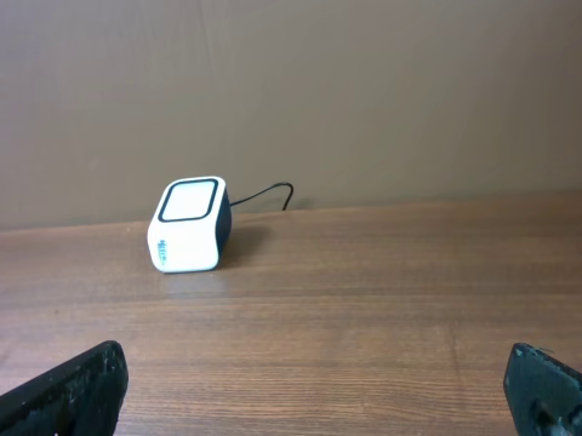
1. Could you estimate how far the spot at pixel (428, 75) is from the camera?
The camera is 54.4 centimetres from the spot at pixel (428, 75).
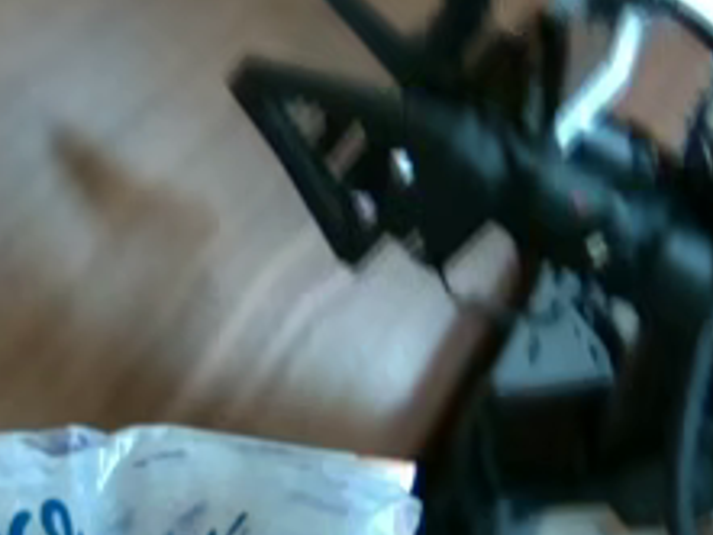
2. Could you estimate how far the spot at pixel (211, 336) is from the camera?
The camera is 47.5 centimetres from the spot at pixel (211, 336).
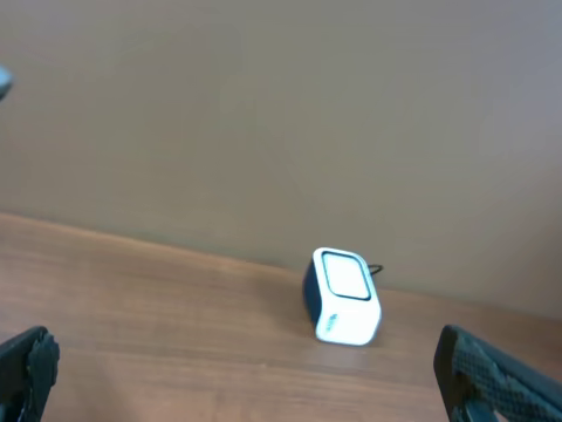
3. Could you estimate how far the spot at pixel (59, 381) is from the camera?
The camera is 34.9 centimetres from the spot at pixel (59, 381).
